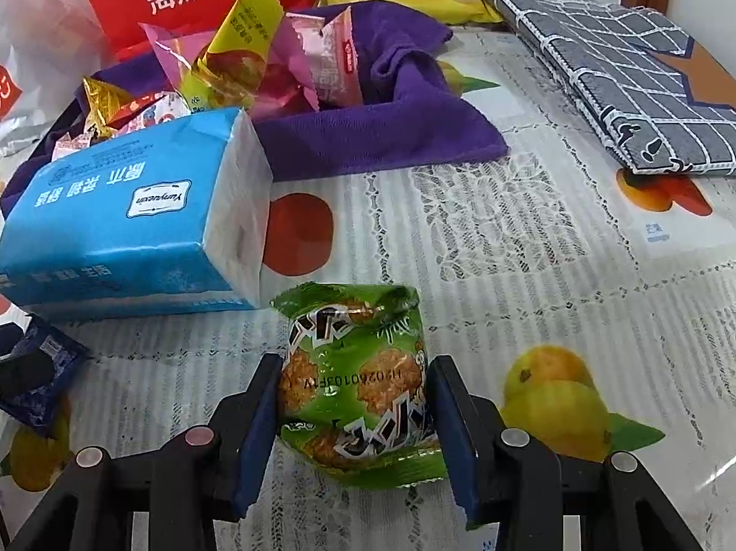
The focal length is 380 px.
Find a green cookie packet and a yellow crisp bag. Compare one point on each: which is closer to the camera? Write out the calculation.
Green cookie packet: pixel (351, 389), depth ~ 9.5 cm
Yellow crisp bag: pixel (224, 74), depth ~ 16.5 cm
Depths: 9.5 < 16.5
Closer to the camera: green cookie packet
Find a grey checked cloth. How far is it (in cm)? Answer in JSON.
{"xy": [656, 97], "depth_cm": 19.8}
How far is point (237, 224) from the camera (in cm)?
15.1
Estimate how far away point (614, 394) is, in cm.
12.2
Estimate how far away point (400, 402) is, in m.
0.097
